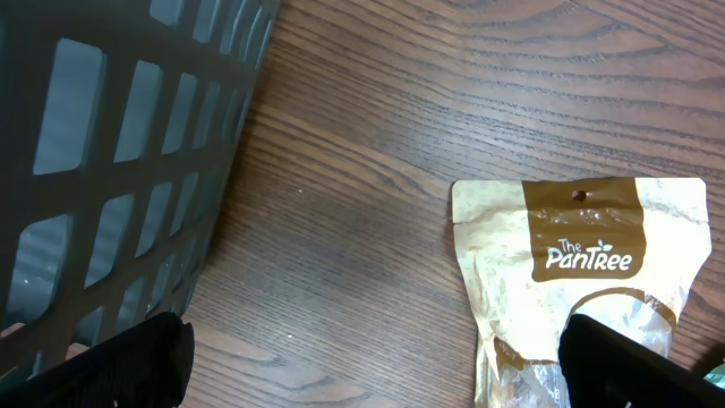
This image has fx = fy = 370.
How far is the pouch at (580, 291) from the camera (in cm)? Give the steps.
Physical size ~ 13.9 cm
Edge pixels: (468, 294), (688, 290)
Apparent size = sqrt((688 - 468)**2 + (294 - 290)**2) = 220 px
Depth = focal length * physical size / apparent size = 370 * 13.9 / 220 = 23.4 cm
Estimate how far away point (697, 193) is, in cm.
22.8
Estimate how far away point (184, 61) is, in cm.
12.3
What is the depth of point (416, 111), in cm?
22.9
